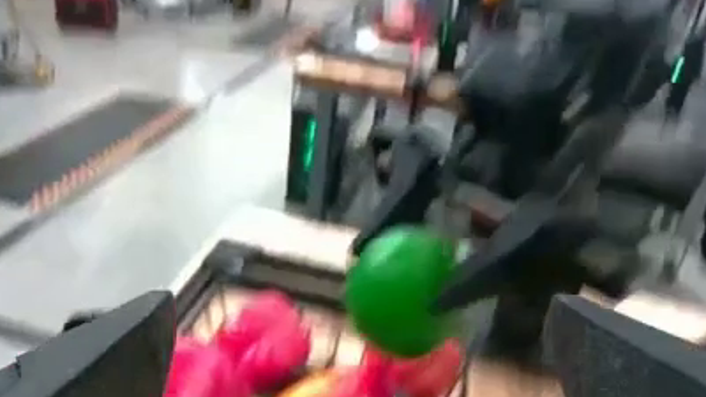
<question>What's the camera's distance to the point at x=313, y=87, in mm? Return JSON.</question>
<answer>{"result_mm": 1613}</answer>
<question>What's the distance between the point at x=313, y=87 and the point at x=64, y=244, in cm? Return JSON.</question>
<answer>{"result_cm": 125.3}</answer>
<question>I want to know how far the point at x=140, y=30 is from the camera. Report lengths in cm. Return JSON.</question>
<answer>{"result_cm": 503.7}</answer>
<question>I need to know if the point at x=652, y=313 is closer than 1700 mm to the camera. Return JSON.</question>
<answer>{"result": true}</answer>
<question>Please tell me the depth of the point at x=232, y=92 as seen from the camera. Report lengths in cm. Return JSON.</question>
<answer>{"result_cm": 387.9}</answer>
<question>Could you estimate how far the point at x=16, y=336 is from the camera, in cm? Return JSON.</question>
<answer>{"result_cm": 170.6}</answer>
